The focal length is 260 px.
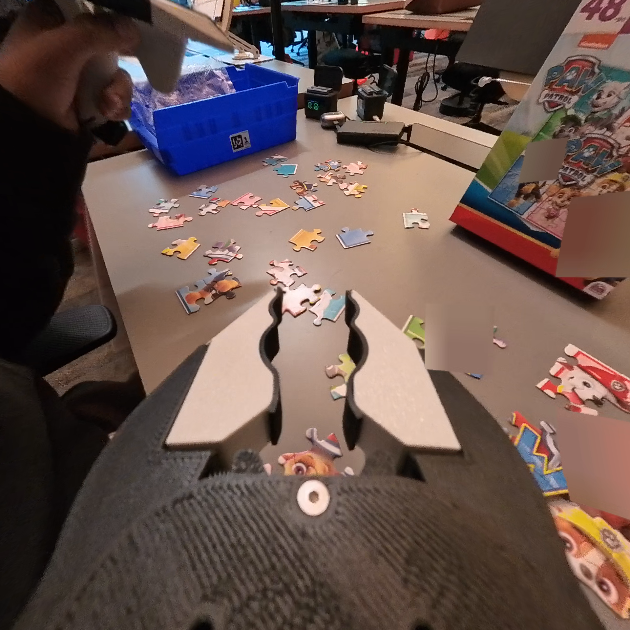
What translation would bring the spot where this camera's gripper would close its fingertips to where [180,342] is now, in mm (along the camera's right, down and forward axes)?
(-136, 42, 114)

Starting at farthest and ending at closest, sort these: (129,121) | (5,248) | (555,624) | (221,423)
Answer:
(129,121) > (5,248) > (221,423) > (555,624)

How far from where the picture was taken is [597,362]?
23.7cm

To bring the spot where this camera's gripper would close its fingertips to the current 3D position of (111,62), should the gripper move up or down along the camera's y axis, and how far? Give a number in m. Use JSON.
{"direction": "up", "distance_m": 0.204}

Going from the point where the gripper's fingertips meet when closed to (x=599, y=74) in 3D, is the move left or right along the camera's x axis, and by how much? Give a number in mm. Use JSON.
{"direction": "right", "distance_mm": 251}

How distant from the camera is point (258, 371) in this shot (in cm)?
8.2

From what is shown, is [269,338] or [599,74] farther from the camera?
[599,74]

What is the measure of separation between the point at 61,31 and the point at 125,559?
12.79 inches

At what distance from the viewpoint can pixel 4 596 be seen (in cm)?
13.4

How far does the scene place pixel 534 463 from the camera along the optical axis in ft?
0.63

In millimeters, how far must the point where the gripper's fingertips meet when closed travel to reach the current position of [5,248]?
279

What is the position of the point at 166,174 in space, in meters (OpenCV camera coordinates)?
(-0.283, -0.268, 0.502)

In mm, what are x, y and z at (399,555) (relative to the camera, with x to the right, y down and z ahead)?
(14, 39, 43)

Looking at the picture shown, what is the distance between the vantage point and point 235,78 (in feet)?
1.99

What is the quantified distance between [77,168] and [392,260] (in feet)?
1.11

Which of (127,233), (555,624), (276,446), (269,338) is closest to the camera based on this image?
(555,624)

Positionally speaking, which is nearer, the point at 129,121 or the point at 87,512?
the point at 87,512

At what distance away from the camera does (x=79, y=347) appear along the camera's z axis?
31.9cm

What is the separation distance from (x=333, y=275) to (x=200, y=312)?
0.16m

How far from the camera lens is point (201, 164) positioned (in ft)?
1.64

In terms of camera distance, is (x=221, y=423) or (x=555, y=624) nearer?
(x=555, y=624)

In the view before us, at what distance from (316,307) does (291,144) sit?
0.46 metres

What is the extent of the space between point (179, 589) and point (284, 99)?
657 millimetres

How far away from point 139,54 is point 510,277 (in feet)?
1.38

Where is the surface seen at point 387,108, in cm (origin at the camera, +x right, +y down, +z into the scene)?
(19.0, -54.1, 69.3)

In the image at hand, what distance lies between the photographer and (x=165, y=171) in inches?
20.01

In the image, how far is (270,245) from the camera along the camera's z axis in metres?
0.36
